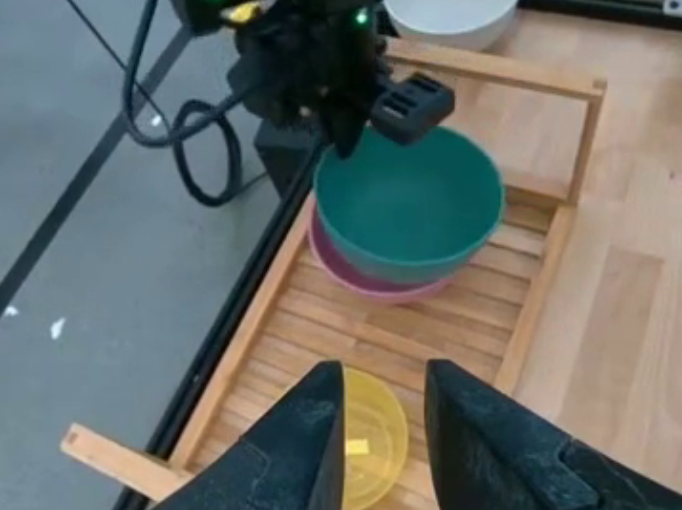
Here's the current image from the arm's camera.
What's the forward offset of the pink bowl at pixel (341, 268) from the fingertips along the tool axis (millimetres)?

Roughly 408 millimetres.

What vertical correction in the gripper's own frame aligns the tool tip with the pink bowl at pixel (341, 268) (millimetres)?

Down: 119 millimetres.

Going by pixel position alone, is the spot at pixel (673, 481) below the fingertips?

Yes.

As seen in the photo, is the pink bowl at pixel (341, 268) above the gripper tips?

Yes.

